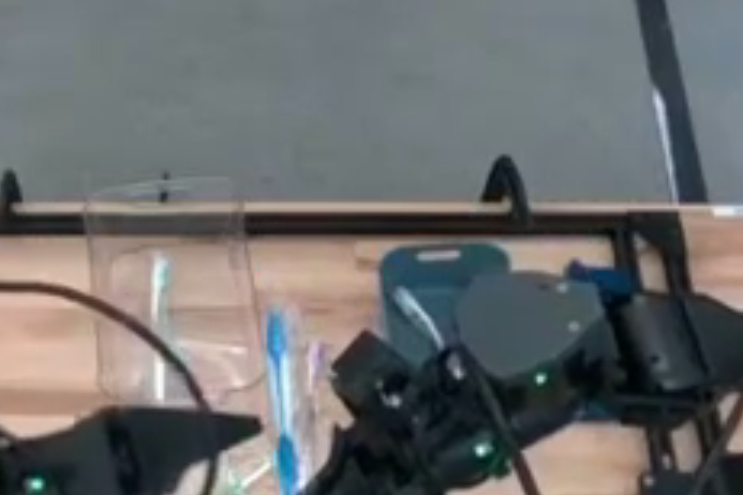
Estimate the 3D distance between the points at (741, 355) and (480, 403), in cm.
14.9
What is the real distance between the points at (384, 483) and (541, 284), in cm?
15.0
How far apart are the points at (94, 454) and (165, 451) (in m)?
0.069
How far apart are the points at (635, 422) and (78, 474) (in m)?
0.306
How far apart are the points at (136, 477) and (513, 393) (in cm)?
21.3
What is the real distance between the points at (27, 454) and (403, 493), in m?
0.221
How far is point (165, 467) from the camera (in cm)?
59.2
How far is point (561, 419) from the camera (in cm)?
59.8
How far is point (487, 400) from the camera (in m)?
0.597
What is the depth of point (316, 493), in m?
0.636
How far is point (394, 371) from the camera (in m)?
0.566
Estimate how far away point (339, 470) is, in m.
0.634
